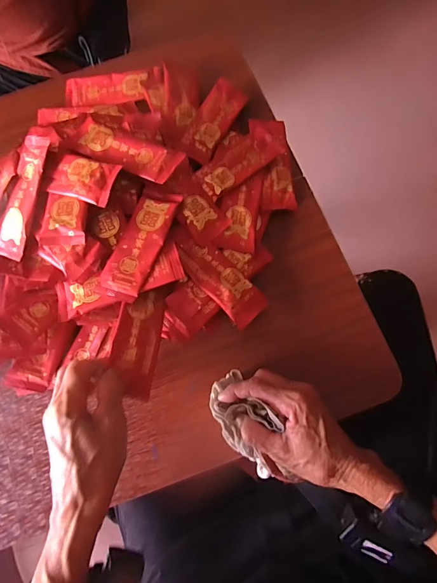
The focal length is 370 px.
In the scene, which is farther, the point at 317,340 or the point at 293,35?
the point at 293,35

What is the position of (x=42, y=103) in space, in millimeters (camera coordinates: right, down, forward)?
(-278, -297, 586)

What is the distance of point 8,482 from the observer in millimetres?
394

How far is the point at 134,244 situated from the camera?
395 millimetres

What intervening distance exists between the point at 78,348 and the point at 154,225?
159 mm

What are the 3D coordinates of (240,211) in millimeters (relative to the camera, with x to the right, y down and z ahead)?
(26, -94, 436)

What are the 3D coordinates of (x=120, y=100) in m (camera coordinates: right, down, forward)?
(-0.138, -0.269, 0.522)

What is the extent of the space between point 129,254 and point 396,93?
6.413 feet

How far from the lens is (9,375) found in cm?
39.5

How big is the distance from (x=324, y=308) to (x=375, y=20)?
1.812 metres

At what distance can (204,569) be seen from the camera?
394 mm

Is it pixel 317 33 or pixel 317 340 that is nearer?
pixel 317 340

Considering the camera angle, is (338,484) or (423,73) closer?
(338,484)

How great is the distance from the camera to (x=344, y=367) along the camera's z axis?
421mm

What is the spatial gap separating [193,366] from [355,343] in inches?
7.38

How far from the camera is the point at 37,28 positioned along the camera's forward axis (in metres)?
0.637

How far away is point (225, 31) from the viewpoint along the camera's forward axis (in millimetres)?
1815

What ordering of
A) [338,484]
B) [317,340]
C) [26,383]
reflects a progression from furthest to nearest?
1. [317,340]
2. [26,383]
3. [338,484]

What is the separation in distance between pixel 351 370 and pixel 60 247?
34.5 cm

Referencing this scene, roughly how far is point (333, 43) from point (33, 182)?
1.914 meters

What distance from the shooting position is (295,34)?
180.7 centimetres

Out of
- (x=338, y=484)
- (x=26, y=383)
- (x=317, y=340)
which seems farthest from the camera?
(x=317, y=340)

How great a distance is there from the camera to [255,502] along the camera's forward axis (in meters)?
0.442
